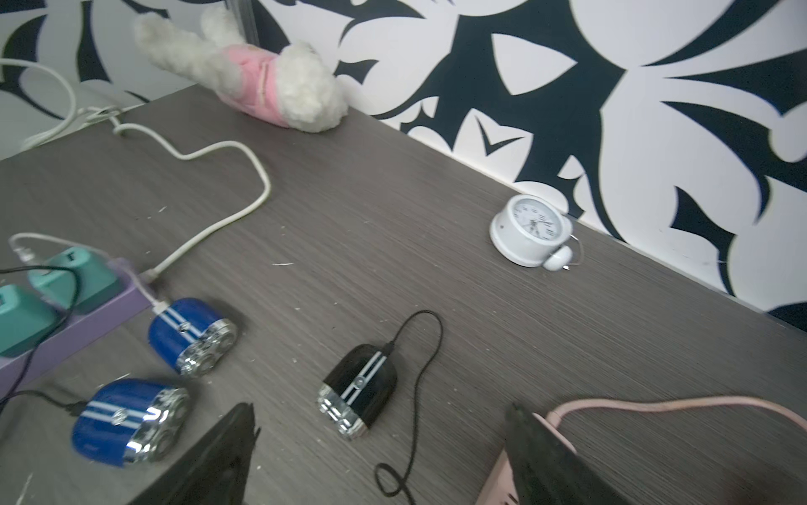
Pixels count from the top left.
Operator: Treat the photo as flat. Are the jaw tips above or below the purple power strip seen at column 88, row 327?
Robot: below
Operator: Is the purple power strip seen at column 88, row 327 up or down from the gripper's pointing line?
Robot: down
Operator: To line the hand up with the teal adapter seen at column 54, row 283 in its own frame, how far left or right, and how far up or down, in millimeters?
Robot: left 282 mm, then down 37 mm
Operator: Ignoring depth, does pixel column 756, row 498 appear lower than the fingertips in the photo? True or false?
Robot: true
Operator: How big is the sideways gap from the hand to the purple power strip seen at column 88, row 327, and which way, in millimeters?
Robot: left 288 mm
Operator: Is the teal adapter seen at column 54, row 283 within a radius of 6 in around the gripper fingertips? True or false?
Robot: false
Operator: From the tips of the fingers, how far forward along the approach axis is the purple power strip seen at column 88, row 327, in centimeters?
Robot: 14.6 cm
